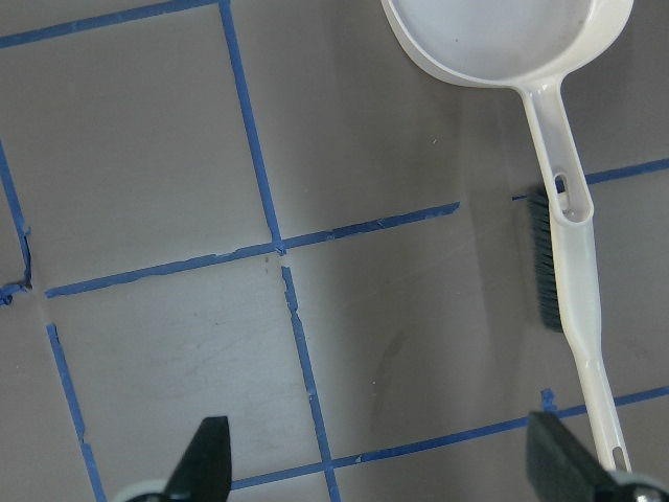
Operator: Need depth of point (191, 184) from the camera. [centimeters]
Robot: 47.1 centimeters
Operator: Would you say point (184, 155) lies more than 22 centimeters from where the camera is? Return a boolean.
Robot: true
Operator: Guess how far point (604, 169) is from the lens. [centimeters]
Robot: 48.5 centimeters
